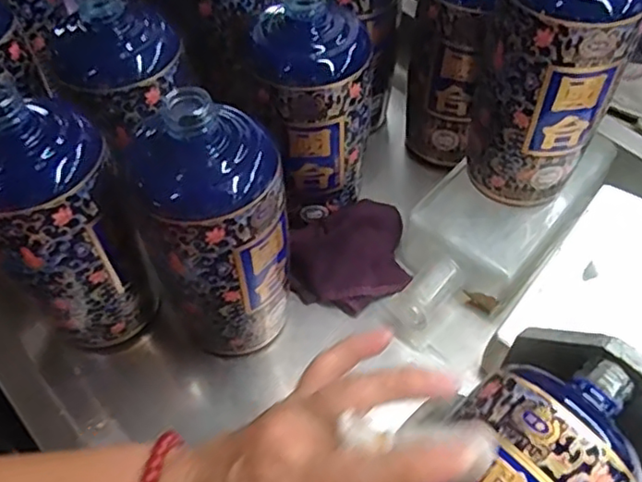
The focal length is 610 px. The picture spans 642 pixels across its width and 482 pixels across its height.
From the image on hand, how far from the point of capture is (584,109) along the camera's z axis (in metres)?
0.368

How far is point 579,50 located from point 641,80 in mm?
275

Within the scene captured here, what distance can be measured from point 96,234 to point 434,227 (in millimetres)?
225

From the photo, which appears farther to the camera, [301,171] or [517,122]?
[301,171]

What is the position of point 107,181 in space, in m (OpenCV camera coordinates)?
(-0.118, -0.033, 0.348)

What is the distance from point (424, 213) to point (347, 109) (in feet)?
0.333

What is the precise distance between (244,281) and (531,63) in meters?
0.205

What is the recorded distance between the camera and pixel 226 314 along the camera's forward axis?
37.4 centimetres

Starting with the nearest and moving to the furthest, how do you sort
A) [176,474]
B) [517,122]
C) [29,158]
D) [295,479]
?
1. [295,479]
2. [176,474]
3. [29,158]
4. [517,122]

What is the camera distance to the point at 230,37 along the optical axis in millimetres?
455

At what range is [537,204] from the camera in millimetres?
446

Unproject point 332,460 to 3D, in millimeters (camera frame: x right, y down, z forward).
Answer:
(5, 89, 248)

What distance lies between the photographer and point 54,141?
0.327m

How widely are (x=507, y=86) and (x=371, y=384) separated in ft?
0.669

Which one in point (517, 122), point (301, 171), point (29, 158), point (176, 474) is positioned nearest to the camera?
point (176, 474)

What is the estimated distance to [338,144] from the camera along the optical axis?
40.9cm

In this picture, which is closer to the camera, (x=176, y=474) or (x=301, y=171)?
(x=176, y=474)

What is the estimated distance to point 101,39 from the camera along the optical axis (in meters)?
0.378

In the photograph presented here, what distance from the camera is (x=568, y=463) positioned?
24.0 centimetres

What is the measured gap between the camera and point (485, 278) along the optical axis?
444 mm

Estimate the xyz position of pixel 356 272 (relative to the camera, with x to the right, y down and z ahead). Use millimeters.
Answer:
(26, 23, 451)

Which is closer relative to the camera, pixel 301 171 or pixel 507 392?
pixel 507 392

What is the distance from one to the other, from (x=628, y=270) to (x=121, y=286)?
1.097 ft
